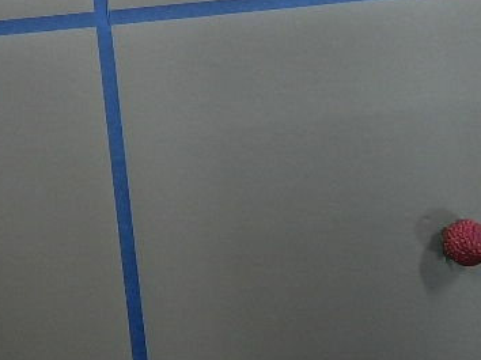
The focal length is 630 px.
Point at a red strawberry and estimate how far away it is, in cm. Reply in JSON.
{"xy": [466, 238], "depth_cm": 41.2}
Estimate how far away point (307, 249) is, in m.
0.431
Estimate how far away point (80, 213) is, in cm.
42.2
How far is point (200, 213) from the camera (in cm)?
42.6
